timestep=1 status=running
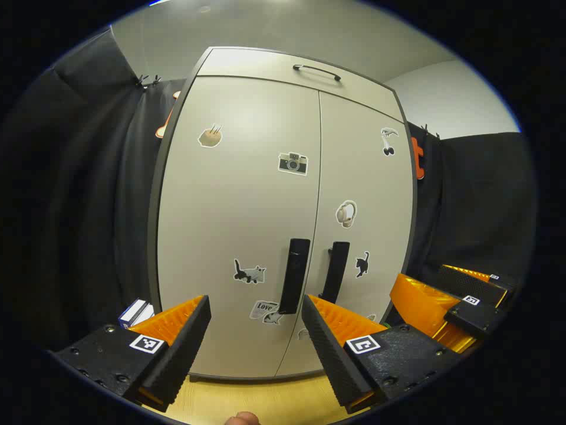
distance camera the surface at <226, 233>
26.6 cm.
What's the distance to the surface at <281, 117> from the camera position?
29.0 cm.
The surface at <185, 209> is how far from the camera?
24.8 cm.
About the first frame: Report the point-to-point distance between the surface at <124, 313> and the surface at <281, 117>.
65.1 cm.
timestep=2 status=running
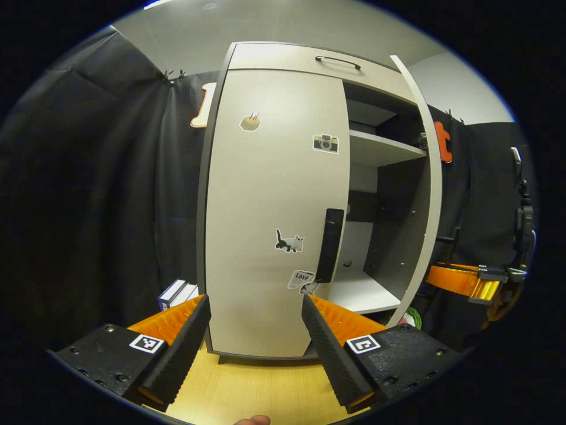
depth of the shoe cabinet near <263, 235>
31.7 cm.
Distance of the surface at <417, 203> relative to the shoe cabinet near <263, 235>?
40.5 cm.
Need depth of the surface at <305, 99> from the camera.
30.1 cm.
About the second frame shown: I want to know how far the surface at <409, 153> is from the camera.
38.4 cm.
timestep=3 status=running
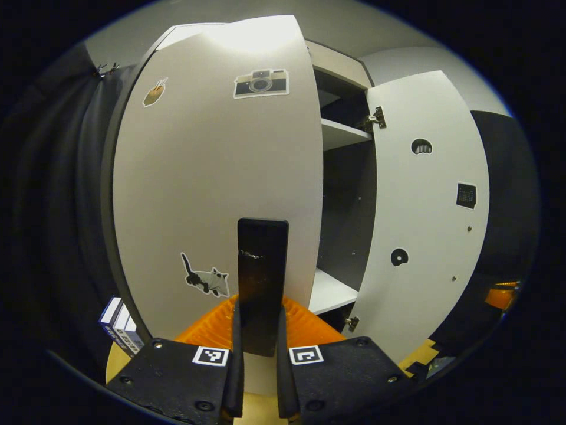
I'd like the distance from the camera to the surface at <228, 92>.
12.6 cm.
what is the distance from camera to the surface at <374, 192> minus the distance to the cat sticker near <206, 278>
24.7 cm.
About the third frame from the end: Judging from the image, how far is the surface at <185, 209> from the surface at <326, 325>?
24.5 cm.
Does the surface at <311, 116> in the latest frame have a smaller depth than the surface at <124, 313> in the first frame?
Yes.
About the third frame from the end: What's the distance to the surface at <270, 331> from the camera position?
28.9 cm.
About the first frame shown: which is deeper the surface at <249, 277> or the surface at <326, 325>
The surface at <249, 277>.
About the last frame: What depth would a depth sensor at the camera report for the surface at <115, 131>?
14.6 cm.
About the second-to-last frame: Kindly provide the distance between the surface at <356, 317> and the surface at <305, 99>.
38.0 cm.
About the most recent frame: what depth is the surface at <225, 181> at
13.6 cm.
